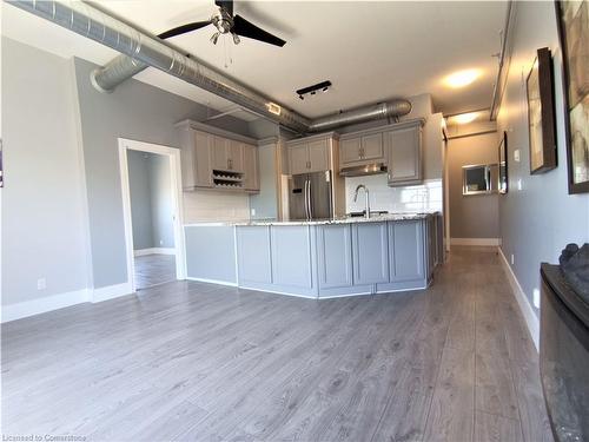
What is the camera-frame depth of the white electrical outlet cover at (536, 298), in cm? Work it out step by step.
Edge pixels: (536, 288), (536, 308)
True span across the line of sight ≈ 13.9 cm
Span in pixels = 308 - 288 = 20 px
Focal length ≈ 280 px
Depth = focal length · true span / span in pixels = 280 · 13.9 / 20 = 194.6 cm
